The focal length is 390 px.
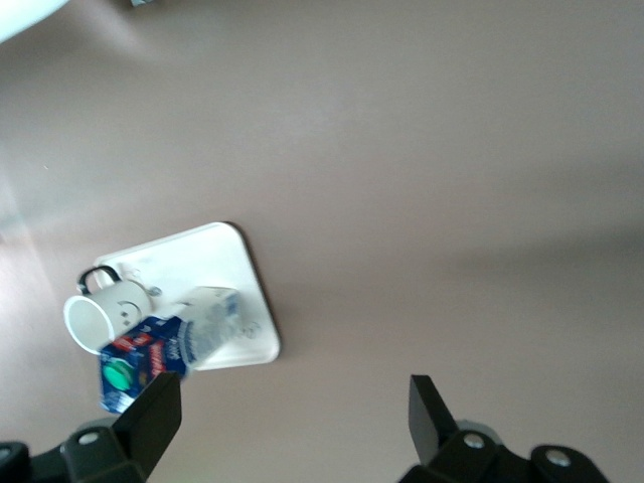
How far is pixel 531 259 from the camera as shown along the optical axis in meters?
0.43

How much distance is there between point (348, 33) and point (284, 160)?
0.534ft

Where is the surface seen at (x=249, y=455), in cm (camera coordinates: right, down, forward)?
(-13.2, 37.0, 67.4)

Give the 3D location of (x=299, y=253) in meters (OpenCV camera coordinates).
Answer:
(-0.034, 0.014, 0.525)

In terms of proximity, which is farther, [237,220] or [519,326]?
[237,220]

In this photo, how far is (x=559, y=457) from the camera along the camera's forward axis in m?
0.09

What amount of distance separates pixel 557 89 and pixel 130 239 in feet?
2.00

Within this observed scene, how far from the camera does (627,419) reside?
1.445 ft

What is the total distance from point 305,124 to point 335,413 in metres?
0.42

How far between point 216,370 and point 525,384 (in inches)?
18.02

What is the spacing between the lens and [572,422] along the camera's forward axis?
1.520 feet

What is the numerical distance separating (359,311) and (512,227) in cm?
21.4

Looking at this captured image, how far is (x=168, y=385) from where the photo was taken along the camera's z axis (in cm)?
13.8

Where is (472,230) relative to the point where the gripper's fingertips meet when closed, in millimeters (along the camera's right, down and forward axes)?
(179, -73, 277)

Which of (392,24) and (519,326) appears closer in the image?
(392,24)

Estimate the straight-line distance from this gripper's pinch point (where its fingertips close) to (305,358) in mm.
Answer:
424

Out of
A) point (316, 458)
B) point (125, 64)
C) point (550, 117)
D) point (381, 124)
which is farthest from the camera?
point (316, 458)

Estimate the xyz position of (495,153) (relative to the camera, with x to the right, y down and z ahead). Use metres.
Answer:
(0.181, -0.095, 0.410)

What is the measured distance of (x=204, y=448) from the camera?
0.71m

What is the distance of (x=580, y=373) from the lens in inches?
17.52

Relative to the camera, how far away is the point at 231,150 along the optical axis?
0.52 m

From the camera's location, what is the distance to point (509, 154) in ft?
1.33

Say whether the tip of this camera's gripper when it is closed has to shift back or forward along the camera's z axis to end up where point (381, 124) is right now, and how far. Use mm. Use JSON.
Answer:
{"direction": "forward", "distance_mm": 278}

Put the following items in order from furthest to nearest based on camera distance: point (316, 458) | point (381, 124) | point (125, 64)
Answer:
1. point (316, 458)
2. point (125, 64)
3. point (381, 124)

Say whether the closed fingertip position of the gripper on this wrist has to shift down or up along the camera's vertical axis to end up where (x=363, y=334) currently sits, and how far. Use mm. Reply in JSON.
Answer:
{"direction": "down", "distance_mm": 64}

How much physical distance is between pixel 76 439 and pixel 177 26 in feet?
1.72

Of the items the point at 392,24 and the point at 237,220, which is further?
the point at 237,220
